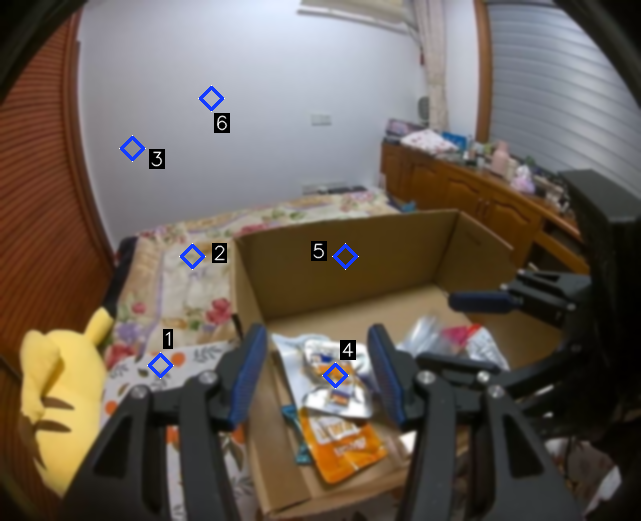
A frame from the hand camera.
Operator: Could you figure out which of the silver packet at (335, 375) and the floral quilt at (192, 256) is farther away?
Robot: floral quilt
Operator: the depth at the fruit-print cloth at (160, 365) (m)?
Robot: 0.24
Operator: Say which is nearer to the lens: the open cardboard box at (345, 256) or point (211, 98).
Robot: open cardboard box at (345, 256)
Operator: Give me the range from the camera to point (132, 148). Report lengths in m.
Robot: 1.29
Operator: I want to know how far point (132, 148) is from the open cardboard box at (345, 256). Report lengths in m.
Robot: 1.94
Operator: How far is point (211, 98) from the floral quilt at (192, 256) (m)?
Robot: 1.27
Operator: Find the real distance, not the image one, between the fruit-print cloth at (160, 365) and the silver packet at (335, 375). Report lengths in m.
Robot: 0.21
